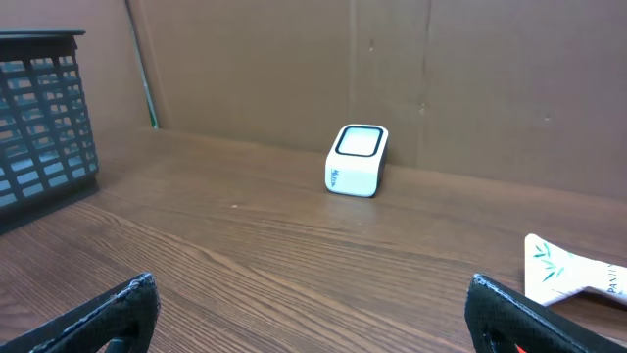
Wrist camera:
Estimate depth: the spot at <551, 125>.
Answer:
49.3 centimetres
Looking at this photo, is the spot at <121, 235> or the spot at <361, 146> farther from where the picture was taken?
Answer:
The spot at <361, 146>
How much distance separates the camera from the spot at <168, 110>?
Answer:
97.9 centimetres
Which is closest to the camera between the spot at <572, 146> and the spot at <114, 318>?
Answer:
The spot at <114, 318>
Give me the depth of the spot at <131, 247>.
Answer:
43.5 centimetres
